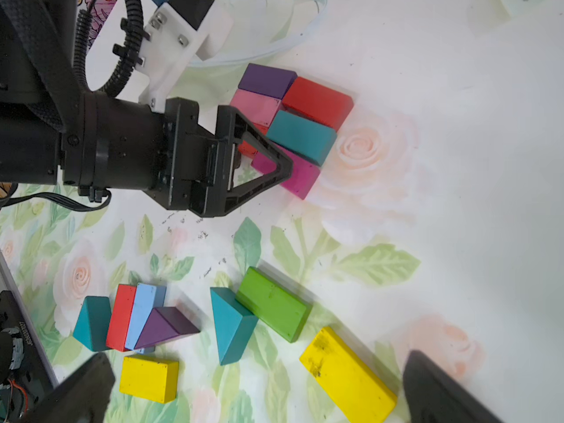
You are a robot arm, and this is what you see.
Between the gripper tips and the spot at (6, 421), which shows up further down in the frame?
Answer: The spot at (6, 421)
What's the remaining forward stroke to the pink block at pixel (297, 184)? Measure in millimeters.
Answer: Approx. 180mm
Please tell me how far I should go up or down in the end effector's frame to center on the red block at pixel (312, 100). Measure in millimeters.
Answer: 39mm up
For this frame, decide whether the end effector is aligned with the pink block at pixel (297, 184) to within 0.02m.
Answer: No
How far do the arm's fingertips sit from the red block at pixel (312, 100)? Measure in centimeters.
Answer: Approx. 22.9cm
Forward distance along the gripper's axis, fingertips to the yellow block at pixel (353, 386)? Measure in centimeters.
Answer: Approx. 6.1cm
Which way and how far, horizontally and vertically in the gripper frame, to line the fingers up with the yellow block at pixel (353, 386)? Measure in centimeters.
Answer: 6.4cm right / 10.6cm down
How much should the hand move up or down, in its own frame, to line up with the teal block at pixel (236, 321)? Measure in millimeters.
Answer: 99mm down
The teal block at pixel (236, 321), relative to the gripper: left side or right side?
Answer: Left
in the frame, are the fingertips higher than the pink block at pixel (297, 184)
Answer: No
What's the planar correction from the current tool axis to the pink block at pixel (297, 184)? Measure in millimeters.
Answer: 35mm right / 23mm down
